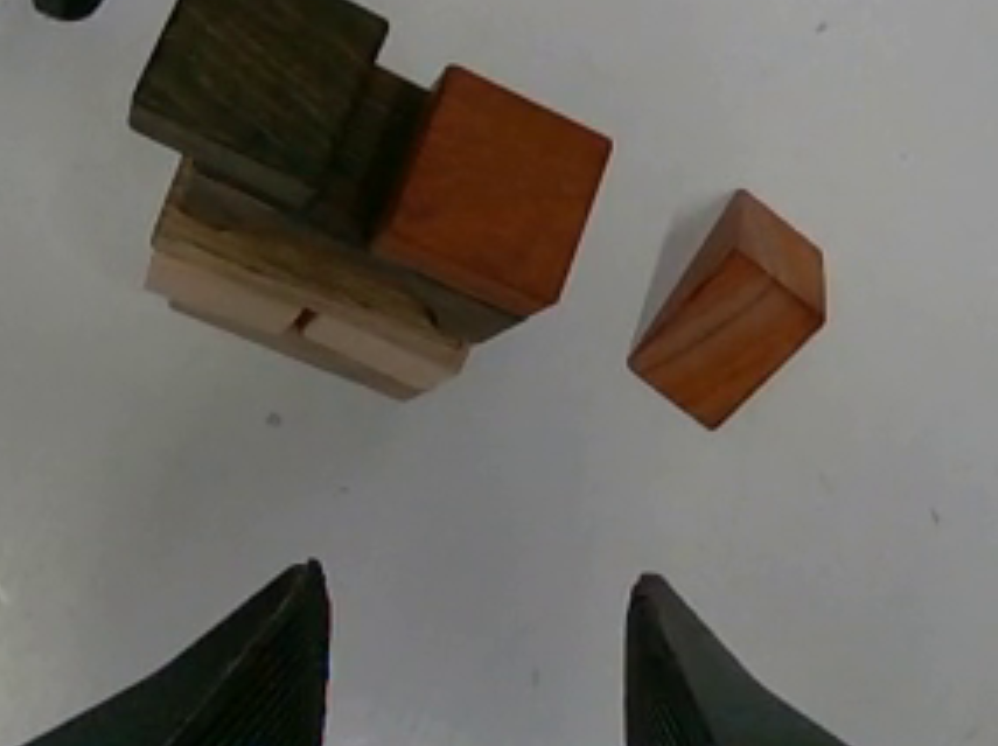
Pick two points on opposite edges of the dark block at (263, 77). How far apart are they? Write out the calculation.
Real size ≈ 2.9 cm
Opposite edges: (166, 29), (348, 120)
Size in pixels = √((348 - 166)² + (120 - 29)²) = 203 px
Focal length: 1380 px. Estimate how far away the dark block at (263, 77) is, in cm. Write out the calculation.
Distance = focal length · real size / size in pixels = 1380 · 2.9 / 203 = 19.7 cm
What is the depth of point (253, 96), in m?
0.202
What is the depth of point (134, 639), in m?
0.304
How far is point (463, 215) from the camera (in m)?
0.211
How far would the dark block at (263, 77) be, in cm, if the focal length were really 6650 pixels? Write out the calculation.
Distance = focal length · real size / size in pixels = 6650 · 2.9 / 203 = 95.0 cm
